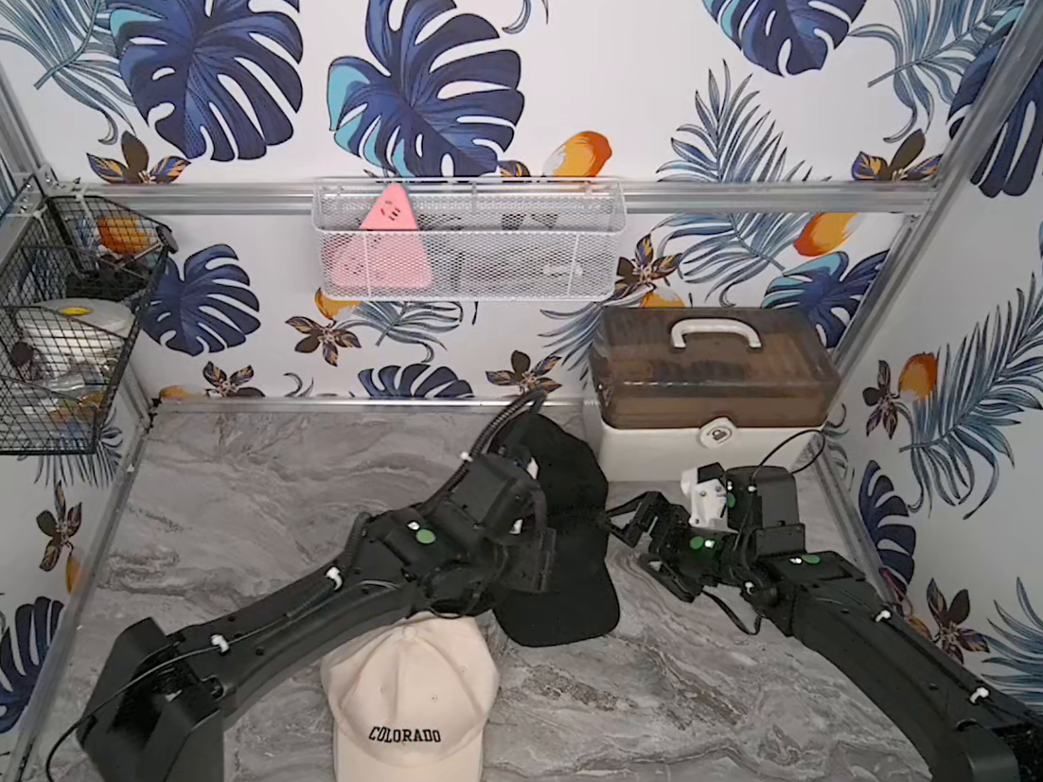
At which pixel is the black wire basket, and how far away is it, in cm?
(30, 359), 85.8 cm
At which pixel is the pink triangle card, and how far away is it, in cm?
(382, 254), 88.5 cm
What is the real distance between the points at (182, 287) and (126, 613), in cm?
49.5
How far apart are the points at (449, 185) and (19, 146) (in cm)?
53.9
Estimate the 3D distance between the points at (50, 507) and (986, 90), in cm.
131.9
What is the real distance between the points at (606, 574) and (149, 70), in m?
0.873
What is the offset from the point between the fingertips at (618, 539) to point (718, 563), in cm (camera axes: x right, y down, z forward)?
7.1, 1.5, -13.5
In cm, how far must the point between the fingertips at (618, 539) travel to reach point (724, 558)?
16.2
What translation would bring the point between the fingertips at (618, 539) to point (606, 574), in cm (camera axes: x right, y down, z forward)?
2.0, 6.3, 15.3
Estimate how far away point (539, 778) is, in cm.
84.9
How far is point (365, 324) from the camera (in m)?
1.144
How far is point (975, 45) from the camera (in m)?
0.822
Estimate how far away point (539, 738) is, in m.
0.877
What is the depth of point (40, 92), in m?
0.857
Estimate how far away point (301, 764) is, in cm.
86.0
